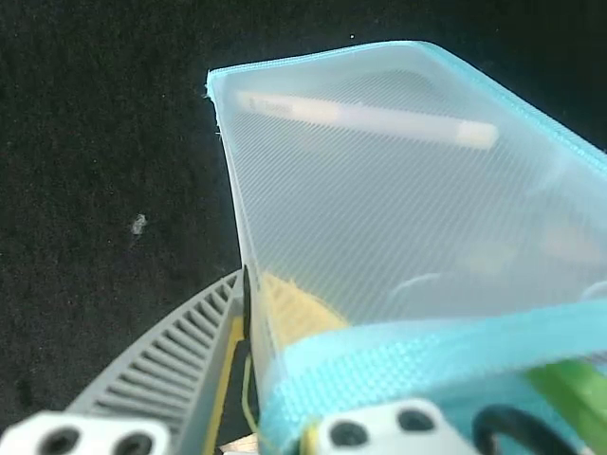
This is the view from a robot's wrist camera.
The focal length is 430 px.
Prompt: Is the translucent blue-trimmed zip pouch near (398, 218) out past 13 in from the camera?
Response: No.

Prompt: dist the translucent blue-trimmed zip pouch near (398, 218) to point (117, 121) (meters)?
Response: That's roughly 0.166 m.

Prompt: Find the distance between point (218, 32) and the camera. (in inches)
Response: Looks like 9.4 in.

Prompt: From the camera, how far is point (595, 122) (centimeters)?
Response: It's 25.5 cm away.

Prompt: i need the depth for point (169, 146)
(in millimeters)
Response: The camera is 245 mm from point (169, 146).

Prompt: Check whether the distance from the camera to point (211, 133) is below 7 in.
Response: No.

